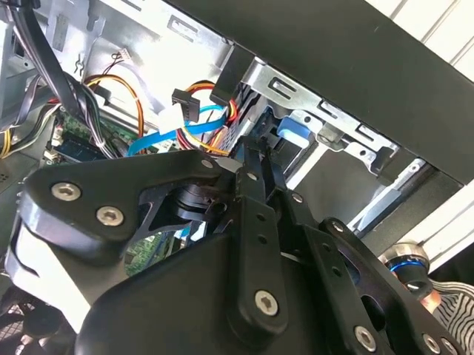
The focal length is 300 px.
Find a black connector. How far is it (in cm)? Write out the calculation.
Position in the image: (189, 103)
Endpoints: (183, 115), (189, 92)
Apparent span = √((189 − 183)² + (115 − 92)²) = 24 px
Physical span ≈ 1.3 cm
Depth = focal length × physical span ÷ apparent span = 300 × 1.3 ÷ 24 = 16.2 cm
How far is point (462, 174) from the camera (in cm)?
14.0
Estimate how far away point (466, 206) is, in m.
0.37
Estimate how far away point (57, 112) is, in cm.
29.5
